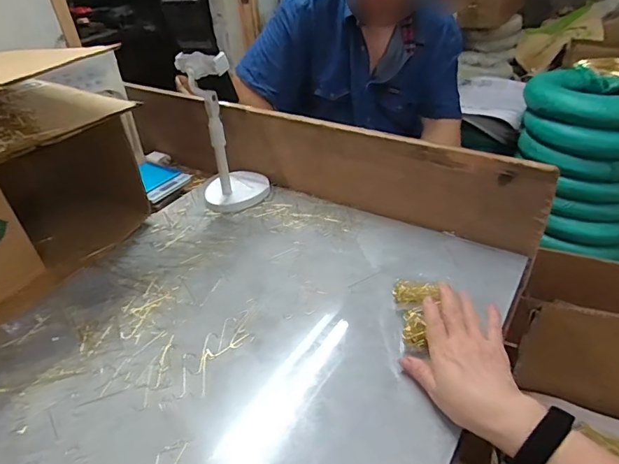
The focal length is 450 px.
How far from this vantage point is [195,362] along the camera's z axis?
1.786ft

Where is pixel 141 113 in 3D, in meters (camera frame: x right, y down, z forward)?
(-0.380, -0.268, 1.028)

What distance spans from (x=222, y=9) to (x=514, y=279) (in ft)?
5.07

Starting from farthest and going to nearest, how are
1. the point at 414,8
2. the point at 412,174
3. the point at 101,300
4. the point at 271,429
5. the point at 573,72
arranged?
the point at 573,72
the point at 414,8
the point at 412,174
the point at 101,300
the point at 271,429

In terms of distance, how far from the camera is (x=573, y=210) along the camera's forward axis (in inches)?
62.68

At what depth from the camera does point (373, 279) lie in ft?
2.13

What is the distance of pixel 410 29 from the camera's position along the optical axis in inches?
47.08

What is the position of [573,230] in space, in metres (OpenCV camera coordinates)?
(0.964, -0.006, 1.647)

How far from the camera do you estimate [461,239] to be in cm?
71.1

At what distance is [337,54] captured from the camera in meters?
1.22

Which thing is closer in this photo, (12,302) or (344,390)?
(344,390)

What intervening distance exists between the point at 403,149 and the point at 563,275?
75.3 centimetres

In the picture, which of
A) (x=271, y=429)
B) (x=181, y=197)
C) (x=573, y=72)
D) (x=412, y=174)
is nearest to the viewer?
(x=271, y=429)

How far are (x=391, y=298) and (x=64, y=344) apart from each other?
42.7 centimetres

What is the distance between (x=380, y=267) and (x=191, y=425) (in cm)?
33.5

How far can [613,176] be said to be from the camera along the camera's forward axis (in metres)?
1.51

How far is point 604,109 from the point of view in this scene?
1.47 metres

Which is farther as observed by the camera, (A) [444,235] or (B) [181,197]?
(B) [181,197]

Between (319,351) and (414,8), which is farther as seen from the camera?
(414,8)

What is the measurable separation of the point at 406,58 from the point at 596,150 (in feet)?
2.60

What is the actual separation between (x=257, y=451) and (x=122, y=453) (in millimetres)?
136

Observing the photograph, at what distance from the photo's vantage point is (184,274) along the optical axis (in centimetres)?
68.7

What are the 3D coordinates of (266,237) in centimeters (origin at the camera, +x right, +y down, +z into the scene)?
(-7.2, 0.9, 75.0)
